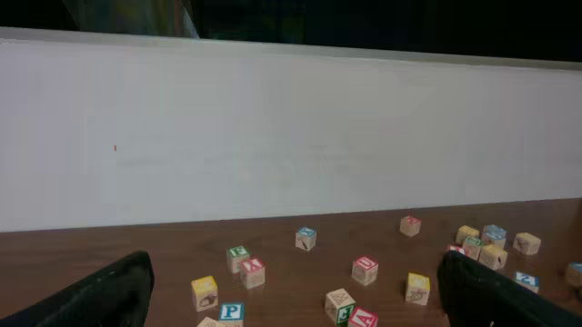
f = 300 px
Q1. If a scanner bar swept this photo starting at its right side, which would it pass over later, the cube seen at x=365, y=266 or the pale block seen at x=526, y=244?
A) the pale block
B) the cube
A1. B) the cube

Q2. If this photo were rotated a quarter turn clockwise, which part would the pale block seen at x=526, y=244 end up in, bottom or top?
A) top
B) bottom
A2. B) bottom

